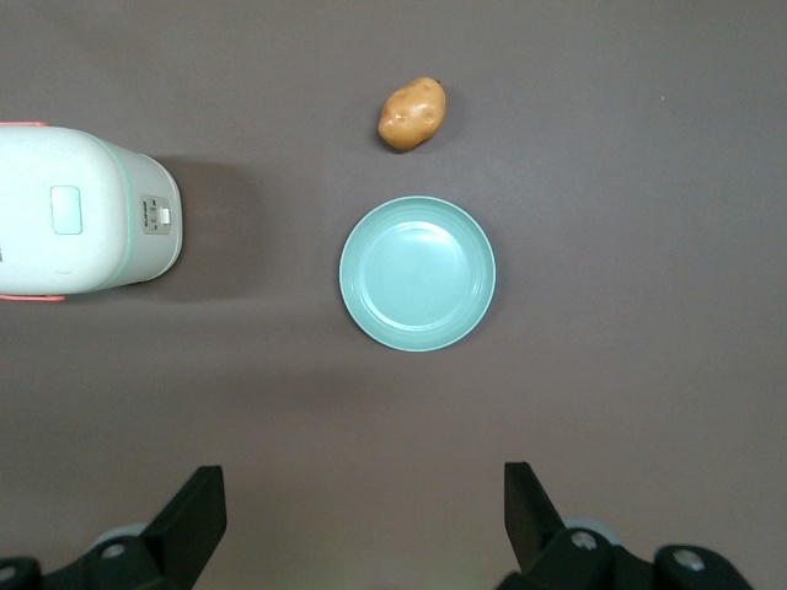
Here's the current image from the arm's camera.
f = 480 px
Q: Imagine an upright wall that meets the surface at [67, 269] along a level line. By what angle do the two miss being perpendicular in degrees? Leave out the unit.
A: 15
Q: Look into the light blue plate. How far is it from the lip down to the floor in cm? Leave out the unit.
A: 1.4
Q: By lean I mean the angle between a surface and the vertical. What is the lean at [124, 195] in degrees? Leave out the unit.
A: 5
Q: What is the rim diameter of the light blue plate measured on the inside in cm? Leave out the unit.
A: 18.4
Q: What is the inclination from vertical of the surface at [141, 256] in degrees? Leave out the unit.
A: 3
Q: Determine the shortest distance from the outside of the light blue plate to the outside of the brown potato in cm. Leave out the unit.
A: 5.9
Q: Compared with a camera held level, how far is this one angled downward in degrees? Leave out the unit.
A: 83
